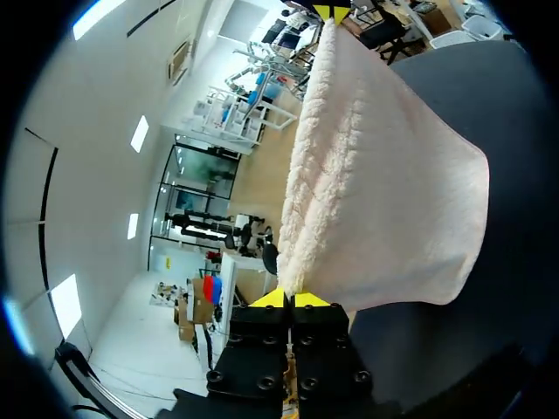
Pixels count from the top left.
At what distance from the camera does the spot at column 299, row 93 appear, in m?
approx. 2.441 meters
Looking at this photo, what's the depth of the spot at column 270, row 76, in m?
approx. 2.343 meters
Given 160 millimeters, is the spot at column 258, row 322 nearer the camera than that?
yes
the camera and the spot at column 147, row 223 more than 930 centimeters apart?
no
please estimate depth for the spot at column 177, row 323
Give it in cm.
approx. 227.2 centimeters
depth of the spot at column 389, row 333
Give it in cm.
approx. 31.9 centimeters
